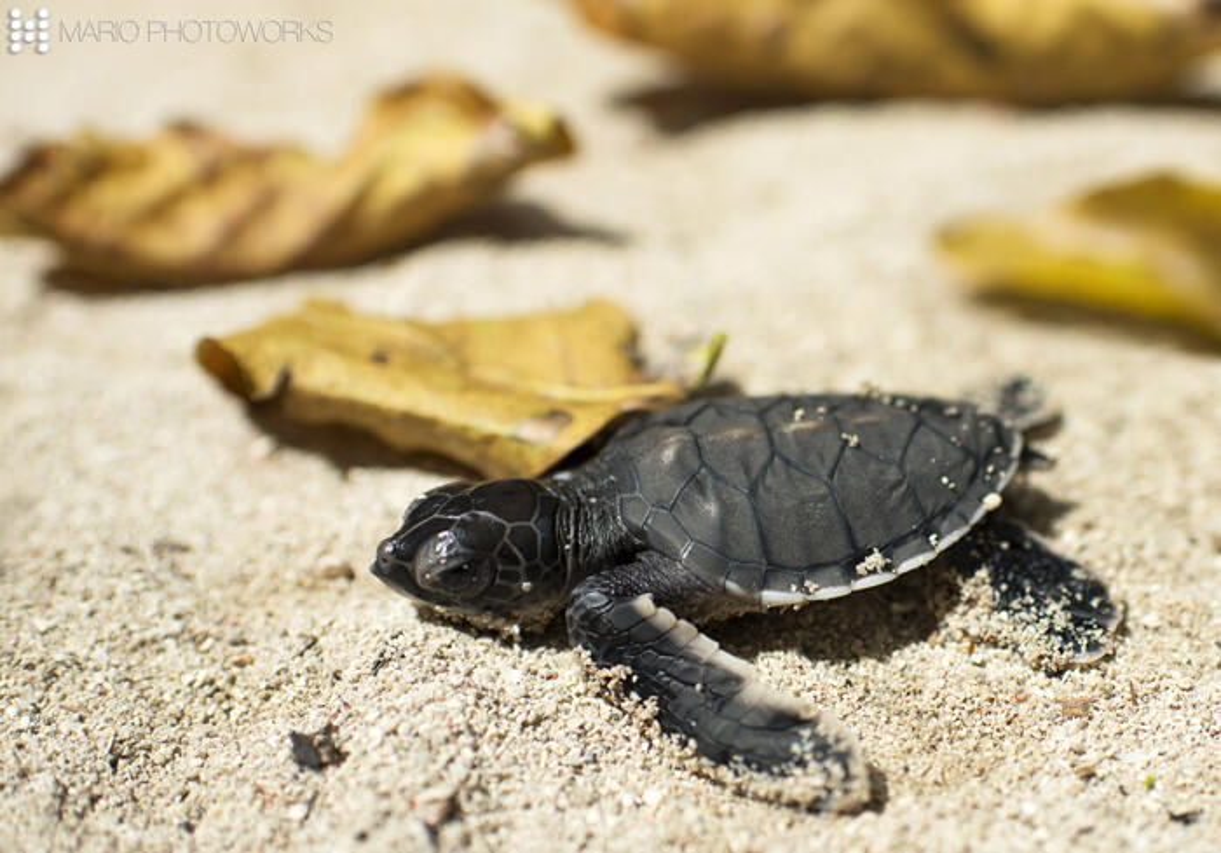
- Along whichever side is longest, how long is the baby sea turtle?
- 0.074 metres.
- The baby sea turtle or the blurred leaf in background at (452, 379), which one's closer?
- The baby sea turtle.
- Could you tell me whether the baby sea turtle would fit into a gap 0.05 metres wide? Answer yes or no.
- Yes.
